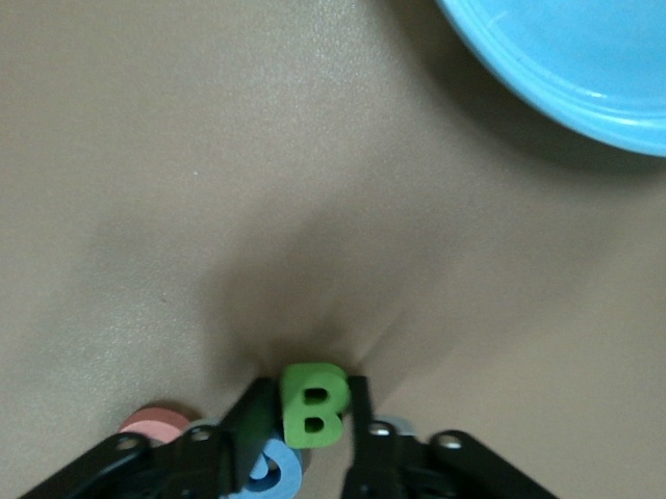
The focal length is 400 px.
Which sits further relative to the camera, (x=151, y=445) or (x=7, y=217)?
(x=7, y=217)

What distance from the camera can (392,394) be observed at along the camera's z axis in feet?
0.519

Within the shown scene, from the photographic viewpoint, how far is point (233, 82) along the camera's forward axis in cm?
13.3

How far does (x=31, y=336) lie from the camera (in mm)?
145

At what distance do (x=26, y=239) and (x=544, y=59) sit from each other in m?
0.184

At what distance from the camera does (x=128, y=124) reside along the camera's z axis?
133mm

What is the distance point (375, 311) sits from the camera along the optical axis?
151 millimetres

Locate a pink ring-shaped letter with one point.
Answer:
[155,422]

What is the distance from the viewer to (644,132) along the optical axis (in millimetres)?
122

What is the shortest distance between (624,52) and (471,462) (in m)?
0.139

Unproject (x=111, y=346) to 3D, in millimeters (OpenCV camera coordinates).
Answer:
(-82, 35, 147)

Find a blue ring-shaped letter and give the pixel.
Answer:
(272, 470)

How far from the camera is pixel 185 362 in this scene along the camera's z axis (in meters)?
0.150

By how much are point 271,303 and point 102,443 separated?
0.214ft

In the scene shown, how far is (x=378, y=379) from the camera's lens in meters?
0.157

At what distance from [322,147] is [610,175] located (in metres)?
0.105

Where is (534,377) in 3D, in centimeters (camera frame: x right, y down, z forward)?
(8.0, 5.1, 16.1)

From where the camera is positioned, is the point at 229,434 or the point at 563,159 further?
the point at 563,159
